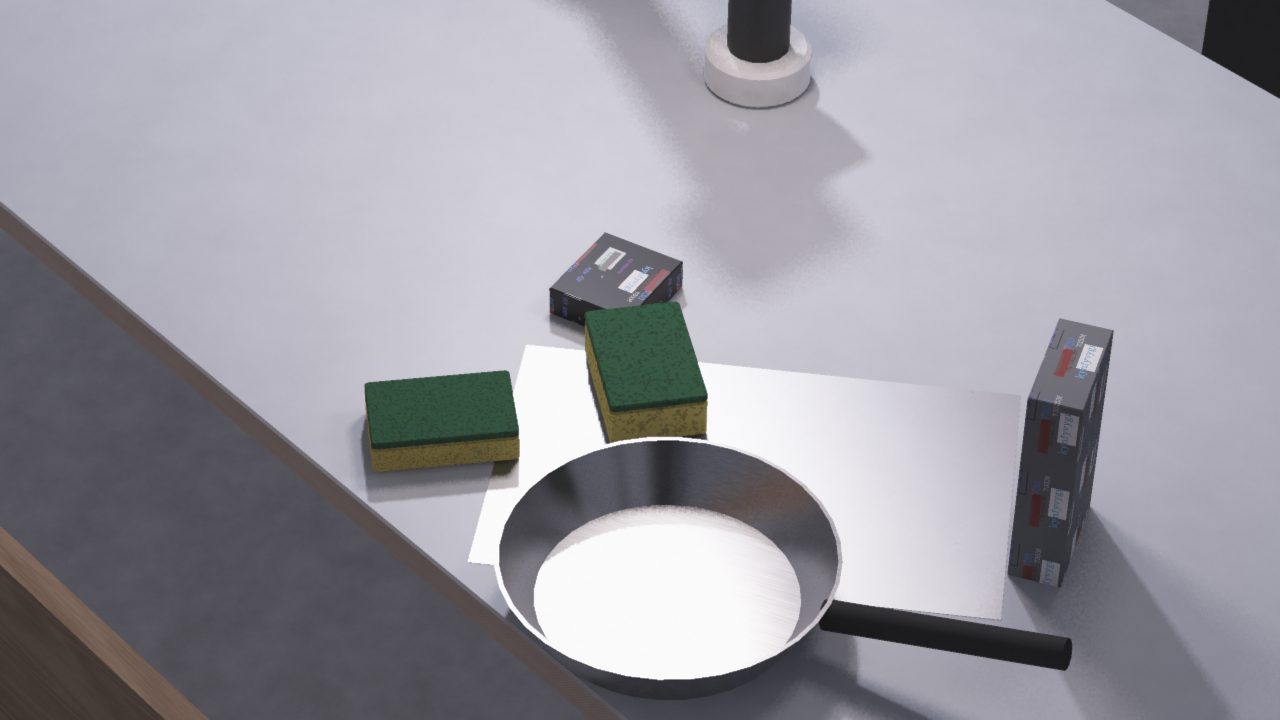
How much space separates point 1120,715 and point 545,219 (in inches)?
26.35

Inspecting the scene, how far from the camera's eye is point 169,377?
381.9cm

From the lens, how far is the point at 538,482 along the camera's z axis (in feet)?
7.421

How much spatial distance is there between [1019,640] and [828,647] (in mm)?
151

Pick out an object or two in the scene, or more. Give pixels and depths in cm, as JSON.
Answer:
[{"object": "sponge", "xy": [442, 420], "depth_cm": 233.4}]

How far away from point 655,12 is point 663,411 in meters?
0.558

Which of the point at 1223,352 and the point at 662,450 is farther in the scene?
the point at 1223,352

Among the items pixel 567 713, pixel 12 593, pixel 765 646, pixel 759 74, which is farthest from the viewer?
pixel 567 713

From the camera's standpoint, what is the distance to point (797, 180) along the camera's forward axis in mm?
2606

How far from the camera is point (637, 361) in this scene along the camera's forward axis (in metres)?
2.372

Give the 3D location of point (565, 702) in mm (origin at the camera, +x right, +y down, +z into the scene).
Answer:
(-79, 365, 3421)

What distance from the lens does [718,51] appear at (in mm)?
2683

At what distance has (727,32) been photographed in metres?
2.680

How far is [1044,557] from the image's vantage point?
2236 millimetres

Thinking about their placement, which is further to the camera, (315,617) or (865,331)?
(315,617)

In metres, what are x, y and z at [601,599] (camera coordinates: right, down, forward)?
(-0.027, 0.167, 2.230)

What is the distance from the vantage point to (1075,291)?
250.0cm

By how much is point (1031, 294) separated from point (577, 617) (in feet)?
1.646
